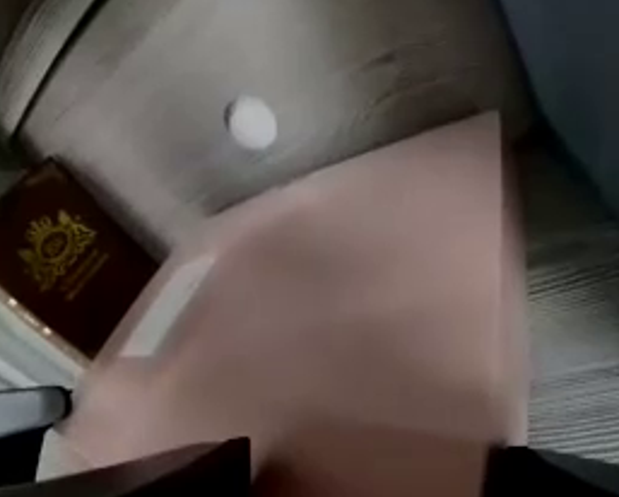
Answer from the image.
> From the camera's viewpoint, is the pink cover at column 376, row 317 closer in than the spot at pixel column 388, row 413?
no
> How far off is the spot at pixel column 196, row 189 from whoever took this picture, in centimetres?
That's 39.2 cm.
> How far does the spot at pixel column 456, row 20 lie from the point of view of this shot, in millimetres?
That's 216 mm.
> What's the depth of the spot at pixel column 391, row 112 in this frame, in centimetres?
Roughly 27.5 cm.
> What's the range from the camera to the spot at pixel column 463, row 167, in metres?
Close to 0.137 m.
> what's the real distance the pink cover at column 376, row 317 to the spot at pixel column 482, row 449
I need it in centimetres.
Close to 5.1 cm.
